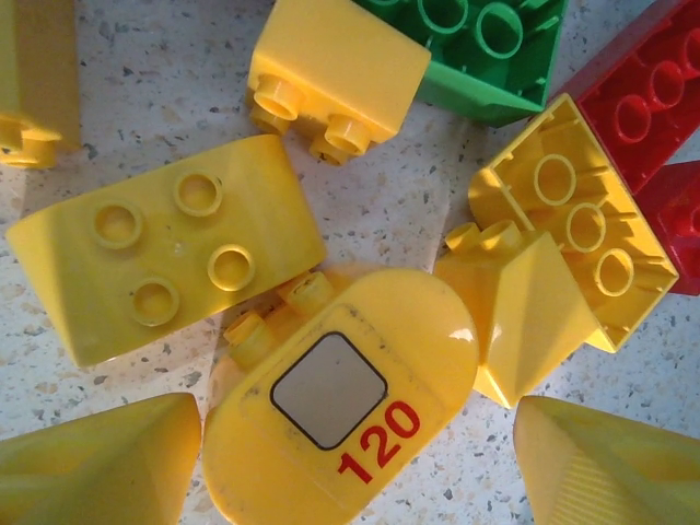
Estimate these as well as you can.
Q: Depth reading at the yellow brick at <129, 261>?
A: 3in.
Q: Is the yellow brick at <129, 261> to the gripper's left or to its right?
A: That's left.
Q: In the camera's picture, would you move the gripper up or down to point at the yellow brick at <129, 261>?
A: The gripper should go up.
